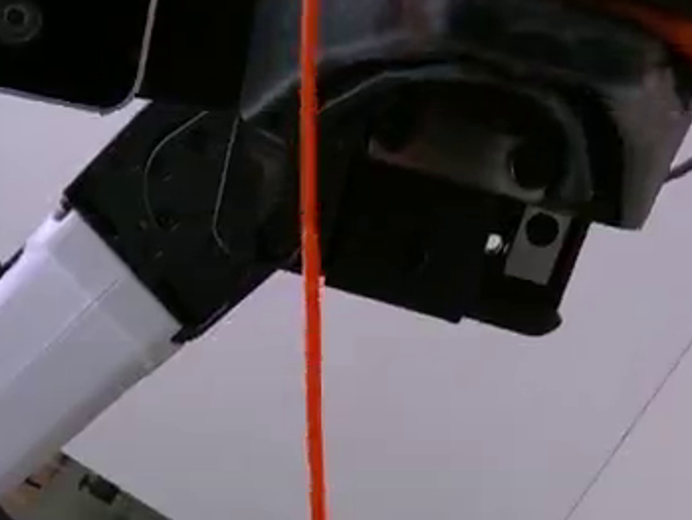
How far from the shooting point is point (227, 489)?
32.07 inches

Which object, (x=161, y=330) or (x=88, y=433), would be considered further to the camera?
(x=88, y=433)

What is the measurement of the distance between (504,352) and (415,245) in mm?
680

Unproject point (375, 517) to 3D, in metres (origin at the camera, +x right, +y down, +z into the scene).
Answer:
(0.032, 0.274, 0.814)

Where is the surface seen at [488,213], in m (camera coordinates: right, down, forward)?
(0.026, -0.008, 0.143)

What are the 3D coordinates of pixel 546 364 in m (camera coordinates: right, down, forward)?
(0.205, 0.107, 0.799)

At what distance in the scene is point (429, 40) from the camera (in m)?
0.062

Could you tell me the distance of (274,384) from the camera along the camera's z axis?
80.6 cm

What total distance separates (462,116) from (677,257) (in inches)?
29.15

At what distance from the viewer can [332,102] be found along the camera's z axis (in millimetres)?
102

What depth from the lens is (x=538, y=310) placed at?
148 mm

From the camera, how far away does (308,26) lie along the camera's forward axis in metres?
0.088

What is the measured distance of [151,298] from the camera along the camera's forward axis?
0.779ft

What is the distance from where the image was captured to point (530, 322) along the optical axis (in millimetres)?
147

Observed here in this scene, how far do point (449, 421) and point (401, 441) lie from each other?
0.177ft

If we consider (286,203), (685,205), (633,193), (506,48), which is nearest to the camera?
(506,48)

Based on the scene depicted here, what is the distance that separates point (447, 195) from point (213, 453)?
28.45 inches

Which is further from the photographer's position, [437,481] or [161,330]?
[437,481]

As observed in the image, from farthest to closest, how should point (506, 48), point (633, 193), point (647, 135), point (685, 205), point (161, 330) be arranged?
point (685, 205) → point (161, 330) → point (633, 193) → point (647, 135) → point (506, 48)

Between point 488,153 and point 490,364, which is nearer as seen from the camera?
point 488,153

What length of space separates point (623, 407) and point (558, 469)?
9.2 centimetres

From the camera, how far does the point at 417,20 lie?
2.43 inches

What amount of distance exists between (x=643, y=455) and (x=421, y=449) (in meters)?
0.217
